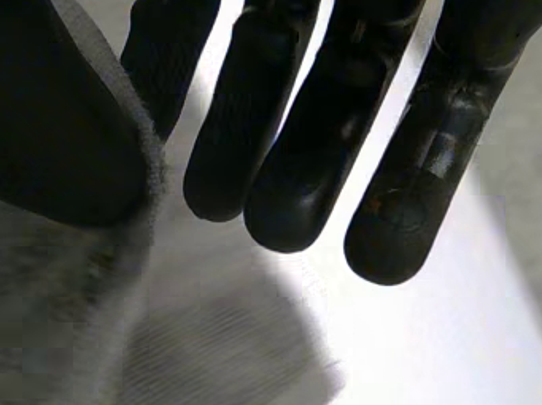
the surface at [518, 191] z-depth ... 24 inches
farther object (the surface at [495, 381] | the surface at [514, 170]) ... the surface at [514, 170]
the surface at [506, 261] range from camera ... 23 inches
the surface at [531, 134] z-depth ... 24 inches
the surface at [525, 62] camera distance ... 24 inches
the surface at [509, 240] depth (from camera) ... 25 inches
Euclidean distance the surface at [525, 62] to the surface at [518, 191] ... 5 inches
